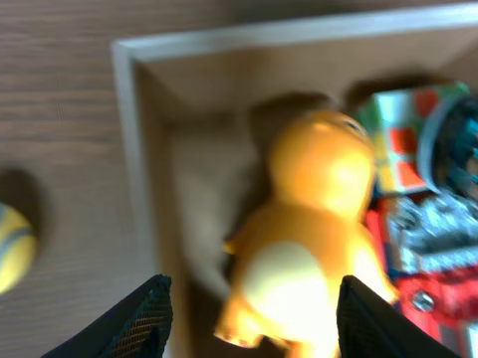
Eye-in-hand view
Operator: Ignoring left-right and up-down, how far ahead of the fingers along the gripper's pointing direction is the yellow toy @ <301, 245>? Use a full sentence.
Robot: Ignoring sideways offset, the yellow toy @ <301, 245> is ahead of the fingertips along the gripper's pointing direction by 5.8cm.
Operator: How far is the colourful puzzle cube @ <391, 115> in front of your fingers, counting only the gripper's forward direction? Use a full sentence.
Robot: The gripper's remaining advance to be level with the colourful puzzle cube @ <391, 115> is 11.0cm.
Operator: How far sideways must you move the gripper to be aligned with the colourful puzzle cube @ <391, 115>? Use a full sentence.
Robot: To line the gripper up with the colourful puzzle cube @ <391, 115>, it needs to move 8.2cm right.
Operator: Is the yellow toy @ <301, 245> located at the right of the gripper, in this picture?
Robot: yep
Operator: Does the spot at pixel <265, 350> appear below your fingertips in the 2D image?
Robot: Yep.
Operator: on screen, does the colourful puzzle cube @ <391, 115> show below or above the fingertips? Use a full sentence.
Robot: The colourful puzzle cube @ <391, 115> appears above the fingertips in the picture.
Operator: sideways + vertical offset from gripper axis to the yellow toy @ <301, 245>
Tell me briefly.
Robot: The gripper should go 2.6cm right and 2.7cm down.
